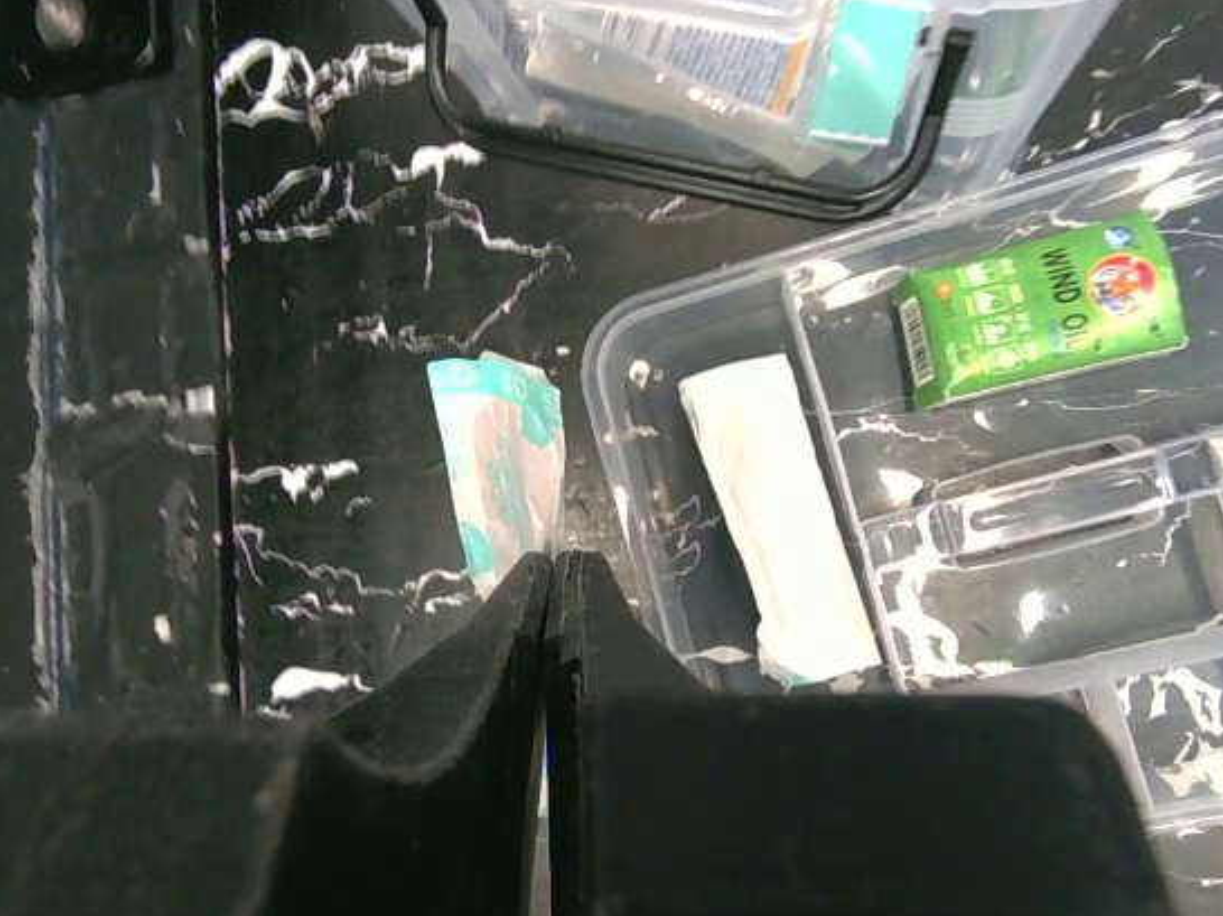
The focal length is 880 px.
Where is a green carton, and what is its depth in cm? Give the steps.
Position in the image: (1040, 301)
Edges: (1022, 245), (1053, 376)
Size in pixels = sqrt((1053 - 1022)^2 + (376 - 245)^2) = 135 px
True size ≈ 3.3 cm
Depth = focal length * true size / size in pixels = 880 * 3.3 / 135 = 21.5 cm
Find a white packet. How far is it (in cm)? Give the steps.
Position in the image: (780, 516)
Edges: (731, 363), (825, 678)
Size in pixels = sqrt((825 - 731)^2 + (678 - 363)^2) = 329 px
True size ≈ 8.8 cm
Depth = focal length * true size / size in pixels = 880 * 8.8 / 329 = 23.5 cm
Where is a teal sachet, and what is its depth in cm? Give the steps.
Position in the image: (493, 460)
Edges: (448, 479), (562, 457)
Size in pixels = sqrt((562 - 448)^2 + (479 - 457)^2) = 116 px
True size ≈ 2.0 cm
Depth = focal length * true size / size in pixels = 880 * 2.0 / 116 = 15.2 cm
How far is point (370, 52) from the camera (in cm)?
28.0
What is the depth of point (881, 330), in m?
0.240
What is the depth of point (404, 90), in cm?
27.7
